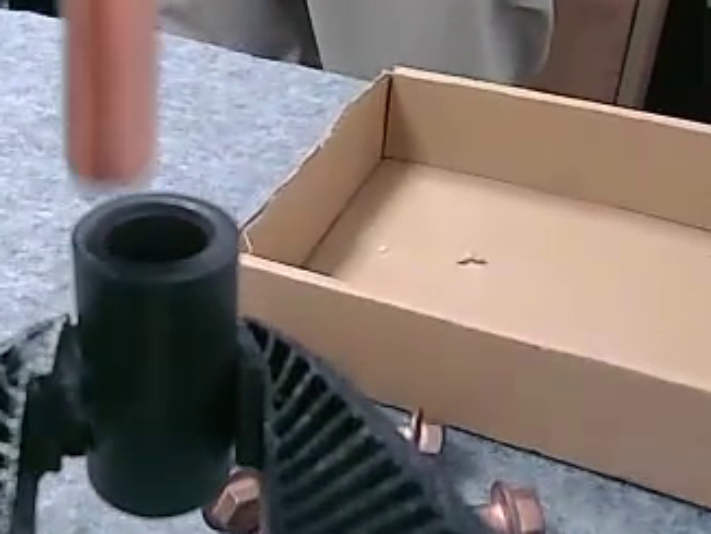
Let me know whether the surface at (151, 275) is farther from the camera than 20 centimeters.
nope
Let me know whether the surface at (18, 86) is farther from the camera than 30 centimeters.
yep
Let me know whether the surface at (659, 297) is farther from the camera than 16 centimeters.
yep
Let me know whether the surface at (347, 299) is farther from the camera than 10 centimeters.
yep
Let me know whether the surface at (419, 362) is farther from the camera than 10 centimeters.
yep
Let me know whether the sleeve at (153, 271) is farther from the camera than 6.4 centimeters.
yep
